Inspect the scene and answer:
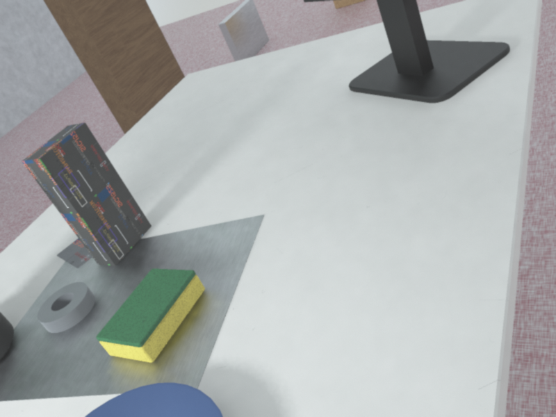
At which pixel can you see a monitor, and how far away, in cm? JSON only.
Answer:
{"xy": [418, 62], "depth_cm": 85.0}

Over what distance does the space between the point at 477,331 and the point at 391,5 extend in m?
0.545

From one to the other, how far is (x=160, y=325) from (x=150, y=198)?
1.202 ft

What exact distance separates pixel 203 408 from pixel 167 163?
604mm

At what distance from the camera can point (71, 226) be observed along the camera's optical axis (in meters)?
0.754

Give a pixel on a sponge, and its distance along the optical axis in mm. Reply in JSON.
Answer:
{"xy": [151, 314], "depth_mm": 592}

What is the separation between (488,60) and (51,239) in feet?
2.459

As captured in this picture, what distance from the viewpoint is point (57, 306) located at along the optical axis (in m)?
0.722

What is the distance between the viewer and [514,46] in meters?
0.840

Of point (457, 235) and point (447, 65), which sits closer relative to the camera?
point (457, 235)

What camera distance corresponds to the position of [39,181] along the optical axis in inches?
28.14

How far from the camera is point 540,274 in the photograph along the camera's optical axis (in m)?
1.267

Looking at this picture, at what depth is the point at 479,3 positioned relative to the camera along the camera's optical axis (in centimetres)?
104.5

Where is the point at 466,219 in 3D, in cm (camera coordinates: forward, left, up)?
(56.7, -19.3, -1.1)

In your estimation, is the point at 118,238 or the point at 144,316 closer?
the point at 144,316

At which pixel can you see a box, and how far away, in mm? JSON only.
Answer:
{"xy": [88, 193], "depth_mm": 738}

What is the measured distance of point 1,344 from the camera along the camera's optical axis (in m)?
0.692

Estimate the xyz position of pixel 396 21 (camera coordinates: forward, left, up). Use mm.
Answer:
(834, -178, 280)

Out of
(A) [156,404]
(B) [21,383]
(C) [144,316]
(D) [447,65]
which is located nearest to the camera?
(A) [156,404]

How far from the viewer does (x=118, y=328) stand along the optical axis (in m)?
0.595
